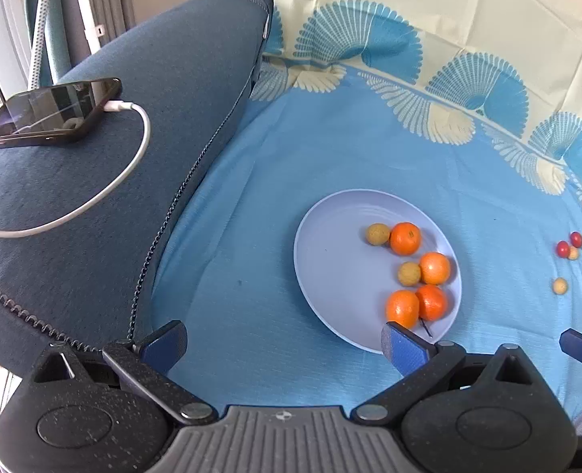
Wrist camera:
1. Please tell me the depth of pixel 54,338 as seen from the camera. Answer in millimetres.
Pixel 54,338 sits about 133 millimeters away.
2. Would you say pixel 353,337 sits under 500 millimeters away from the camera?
Yes
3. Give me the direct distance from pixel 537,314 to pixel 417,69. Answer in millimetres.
That's roughly 489 millimeters.
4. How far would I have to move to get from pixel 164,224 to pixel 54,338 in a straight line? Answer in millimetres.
Approximately 162 millimeters.
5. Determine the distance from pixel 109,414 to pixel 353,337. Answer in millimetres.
Close to 239 millimeters.
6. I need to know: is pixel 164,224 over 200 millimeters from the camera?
Yes
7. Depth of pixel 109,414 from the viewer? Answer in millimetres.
I'd estimate 49 millimeters.
